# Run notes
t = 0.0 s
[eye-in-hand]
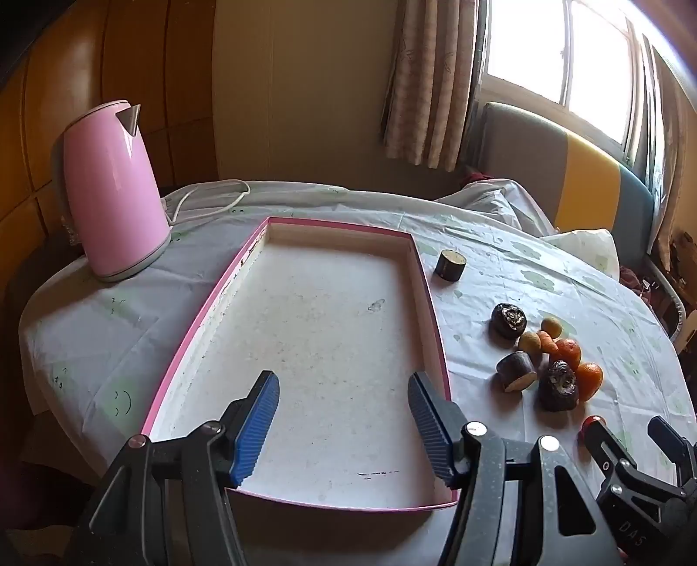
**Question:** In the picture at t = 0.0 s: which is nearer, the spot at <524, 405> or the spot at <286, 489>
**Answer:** the spot at <286, 489>

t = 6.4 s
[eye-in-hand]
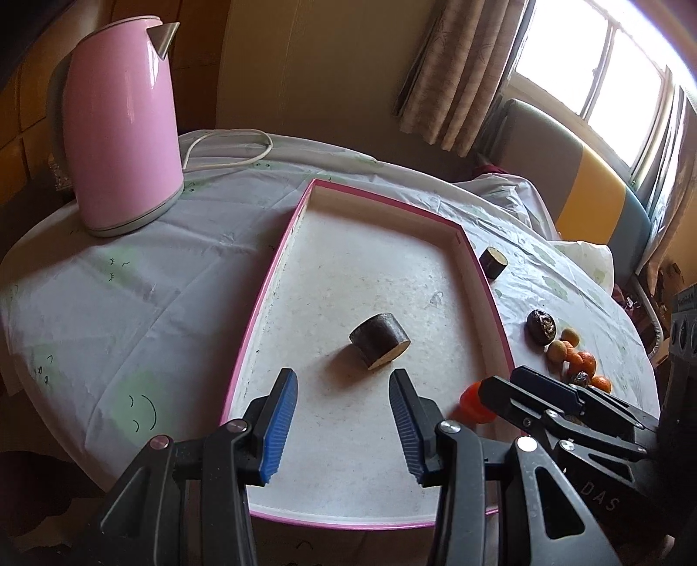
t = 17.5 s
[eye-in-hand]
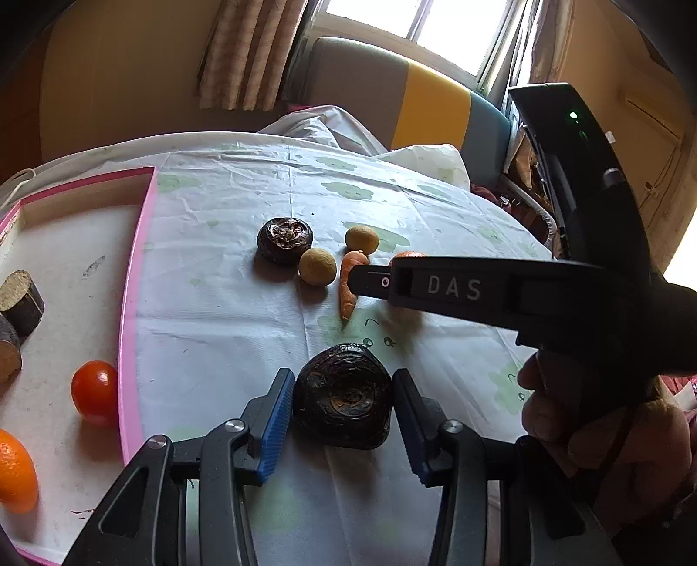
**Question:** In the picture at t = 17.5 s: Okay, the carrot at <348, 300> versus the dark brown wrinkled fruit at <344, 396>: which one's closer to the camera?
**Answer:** the dark brown wrinkled fruit

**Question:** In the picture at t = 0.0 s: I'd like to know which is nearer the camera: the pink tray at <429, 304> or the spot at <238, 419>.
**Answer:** the spot at <238, 419>

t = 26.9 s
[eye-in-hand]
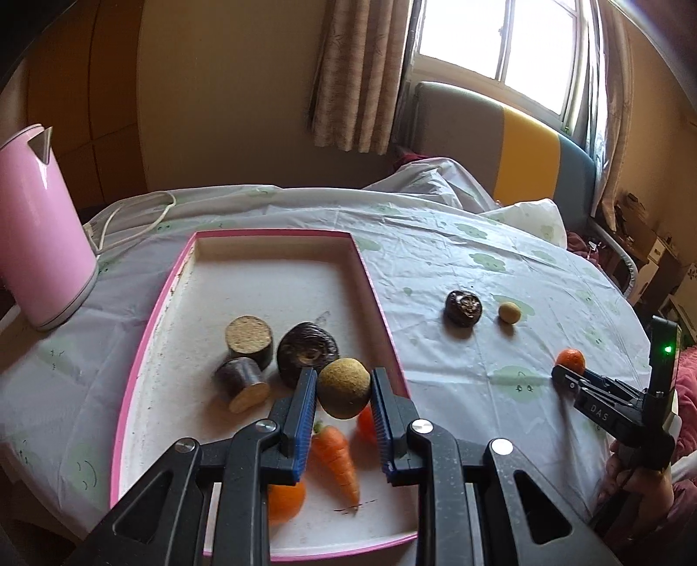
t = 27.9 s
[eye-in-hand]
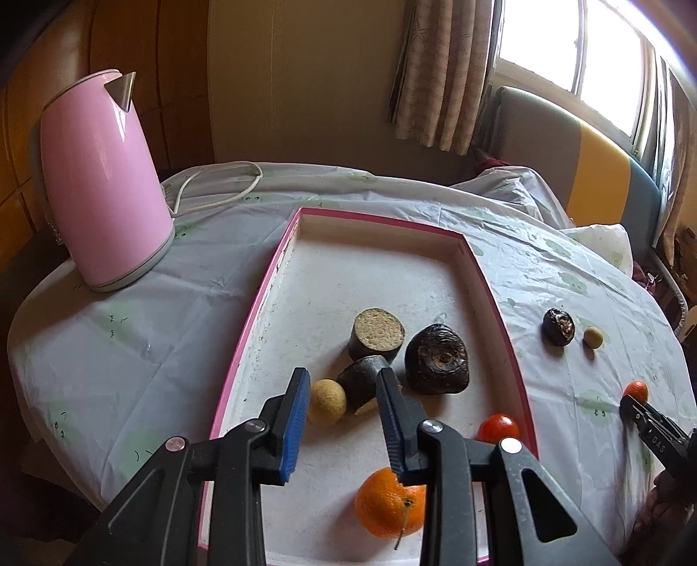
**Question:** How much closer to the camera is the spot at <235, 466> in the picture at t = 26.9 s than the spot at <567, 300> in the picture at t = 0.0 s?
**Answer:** 25.2 centimeters

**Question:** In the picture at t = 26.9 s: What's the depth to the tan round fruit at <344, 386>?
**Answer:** 10.8 centimeters

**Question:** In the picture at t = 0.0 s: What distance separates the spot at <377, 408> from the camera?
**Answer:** 18.1 centimeters

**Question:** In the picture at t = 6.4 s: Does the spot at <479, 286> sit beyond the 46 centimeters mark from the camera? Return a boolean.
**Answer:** false

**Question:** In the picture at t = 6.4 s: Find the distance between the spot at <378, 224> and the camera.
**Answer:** 29.5 centimeters

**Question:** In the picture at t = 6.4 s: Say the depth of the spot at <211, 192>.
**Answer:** 28.1 centimeters

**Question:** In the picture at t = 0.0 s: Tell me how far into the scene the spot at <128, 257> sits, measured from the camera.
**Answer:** 26.6 centimeters

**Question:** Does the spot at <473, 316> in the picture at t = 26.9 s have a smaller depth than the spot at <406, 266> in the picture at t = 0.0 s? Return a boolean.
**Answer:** true

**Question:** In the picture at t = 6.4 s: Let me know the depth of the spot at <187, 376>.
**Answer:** 14.5 centimeters

